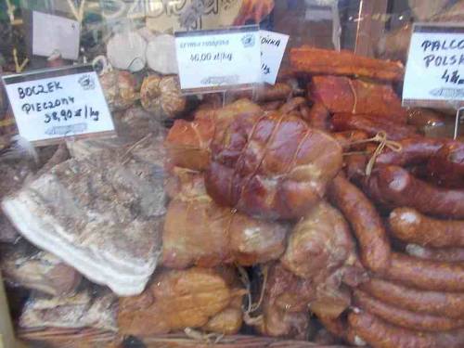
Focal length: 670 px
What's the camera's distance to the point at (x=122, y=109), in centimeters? 84.6
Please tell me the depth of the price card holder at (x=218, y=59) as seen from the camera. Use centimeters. 74.3
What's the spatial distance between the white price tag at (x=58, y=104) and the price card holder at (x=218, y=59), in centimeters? 18.6
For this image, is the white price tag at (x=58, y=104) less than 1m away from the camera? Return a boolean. true
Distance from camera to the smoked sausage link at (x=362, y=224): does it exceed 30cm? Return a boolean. true
